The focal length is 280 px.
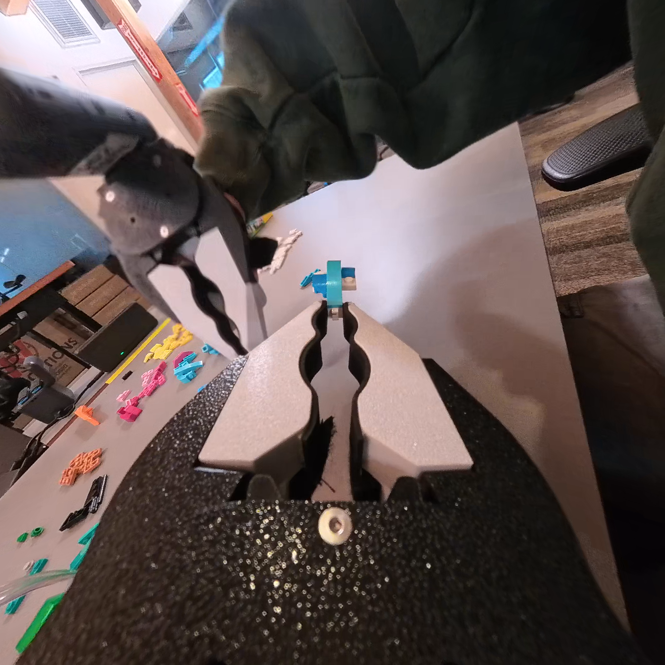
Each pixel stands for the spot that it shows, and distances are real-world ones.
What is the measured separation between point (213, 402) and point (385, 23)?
0.796ft

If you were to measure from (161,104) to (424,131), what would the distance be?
571.5 cm

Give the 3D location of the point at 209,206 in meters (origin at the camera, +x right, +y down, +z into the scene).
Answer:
(-0.079, -0.081, 0.179)

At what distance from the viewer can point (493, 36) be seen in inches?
6.87

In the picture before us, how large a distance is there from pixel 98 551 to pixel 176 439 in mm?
23

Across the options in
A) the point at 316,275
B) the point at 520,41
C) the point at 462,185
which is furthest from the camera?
the point at 462,185

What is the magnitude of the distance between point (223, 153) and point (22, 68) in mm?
4922

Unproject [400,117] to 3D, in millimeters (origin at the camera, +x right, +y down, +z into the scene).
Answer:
(50, -157, 205)

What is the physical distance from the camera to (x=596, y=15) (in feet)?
0.566

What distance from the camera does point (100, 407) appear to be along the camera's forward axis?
1.311 feet

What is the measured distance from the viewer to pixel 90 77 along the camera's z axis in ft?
11.287

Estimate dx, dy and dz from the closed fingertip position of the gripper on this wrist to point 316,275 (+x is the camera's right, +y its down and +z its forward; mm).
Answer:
(-9, -17, 3)

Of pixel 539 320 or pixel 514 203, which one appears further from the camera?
pixel 514 203

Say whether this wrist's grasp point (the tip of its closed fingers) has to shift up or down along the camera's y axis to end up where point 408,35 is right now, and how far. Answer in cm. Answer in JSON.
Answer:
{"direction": "up", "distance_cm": 17.5}

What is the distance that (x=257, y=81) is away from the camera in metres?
0.185

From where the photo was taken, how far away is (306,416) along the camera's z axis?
0.245 ft

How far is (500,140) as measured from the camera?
38.4 cm

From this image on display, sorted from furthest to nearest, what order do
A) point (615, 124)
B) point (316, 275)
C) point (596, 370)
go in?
point (615, 124) → point (596, 370) → point (316, 275)

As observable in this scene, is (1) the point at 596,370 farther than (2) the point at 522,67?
Yes

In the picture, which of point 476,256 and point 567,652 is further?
point 476,256

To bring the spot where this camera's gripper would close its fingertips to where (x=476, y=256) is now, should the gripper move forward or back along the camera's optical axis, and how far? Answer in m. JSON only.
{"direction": "forward", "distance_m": 0.086}

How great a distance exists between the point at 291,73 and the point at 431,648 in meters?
0.264

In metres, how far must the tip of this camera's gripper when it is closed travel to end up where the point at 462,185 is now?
0.298

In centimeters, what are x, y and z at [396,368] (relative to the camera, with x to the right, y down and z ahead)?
(2.1, 1.2, 9.1)

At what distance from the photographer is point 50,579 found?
0.125 m

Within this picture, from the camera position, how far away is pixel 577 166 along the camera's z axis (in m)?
0.250

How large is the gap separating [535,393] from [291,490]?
0.145m
